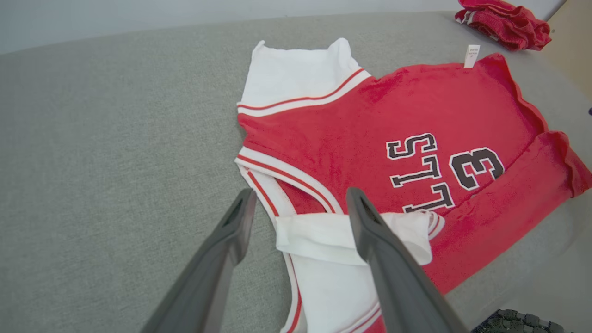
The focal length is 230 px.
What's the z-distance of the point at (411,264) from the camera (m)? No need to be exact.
The depth is 0.06 metres.
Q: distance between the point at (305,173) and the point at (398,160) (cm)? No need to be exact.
I get 10 centimetres.
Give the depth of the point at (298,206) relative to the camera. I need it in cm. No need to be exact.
19 centimetres, roughly.
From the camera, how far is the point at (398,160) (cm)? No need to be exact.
23 centimetres from the camera.
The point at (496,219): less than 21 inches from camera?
Yes.
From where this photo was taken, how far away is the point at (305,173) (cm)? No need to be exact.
That's 20 centimetres.
